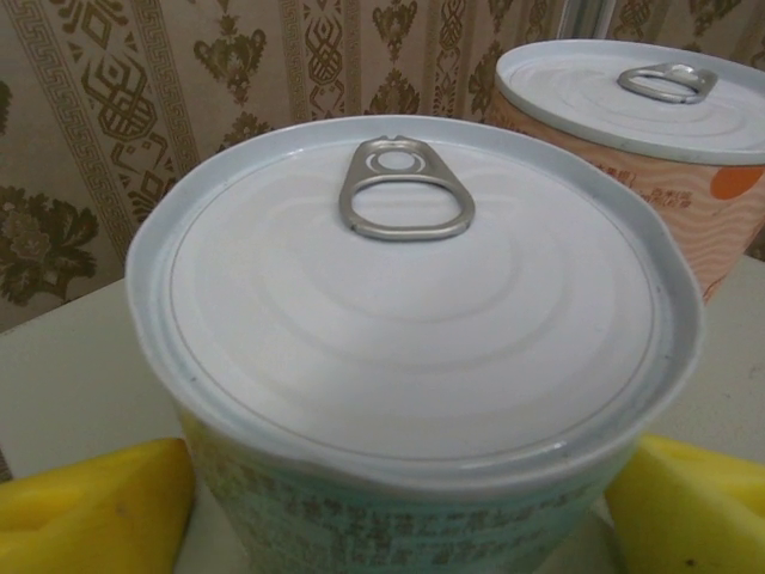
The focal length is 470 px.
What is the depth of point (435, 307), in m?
0.056
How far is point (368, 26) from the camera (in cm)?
34.5
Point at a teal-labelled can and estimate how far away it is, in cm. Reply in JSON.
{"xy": [408, 323], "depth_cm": 5.3}
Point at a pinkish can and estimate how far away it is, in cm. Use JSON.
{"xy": [646, 132], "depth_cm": 9.5}
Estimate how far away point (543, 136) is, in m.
0.101
